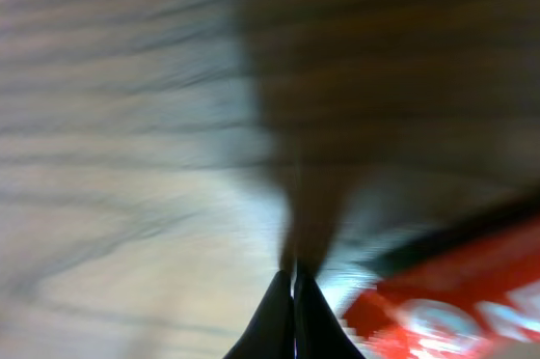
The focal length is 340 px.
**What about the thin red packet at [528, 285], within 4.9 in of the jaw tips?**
Yes.

